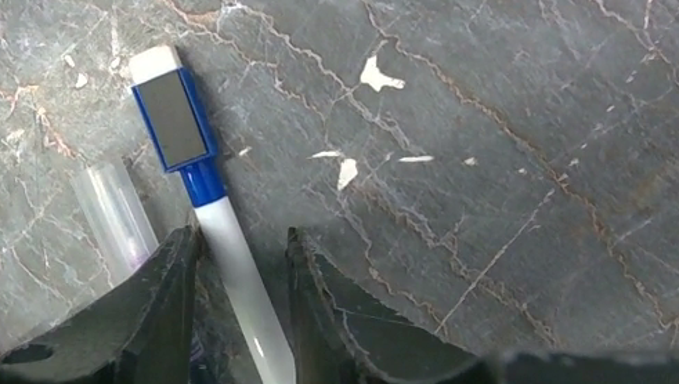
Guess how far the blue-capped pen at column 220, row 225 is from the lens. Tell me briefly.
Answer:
Somewhere near 14.6 cm.
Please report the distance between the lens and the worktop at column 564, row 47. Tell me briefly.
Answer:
About 15.2 cm.
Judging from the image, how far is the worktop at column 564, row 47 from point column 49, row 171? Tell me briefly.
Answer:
approx 13.3 cm
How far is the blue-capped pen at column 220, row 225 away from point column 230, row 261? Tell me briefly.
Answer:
~0.9 cm
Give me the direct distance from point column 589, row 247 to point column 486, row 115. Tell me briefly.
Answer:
About 4.2 cm.
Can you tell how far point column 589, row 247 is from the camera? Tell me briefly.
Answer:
Point column 589, row 247 sits about 15.8 cm away.
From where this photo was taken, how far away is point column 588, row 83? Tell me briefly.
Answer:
Approximately 15.3 cm.
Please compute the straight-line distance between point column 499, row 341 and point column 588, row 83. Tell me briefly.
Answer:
It comes to 6.7 cm.
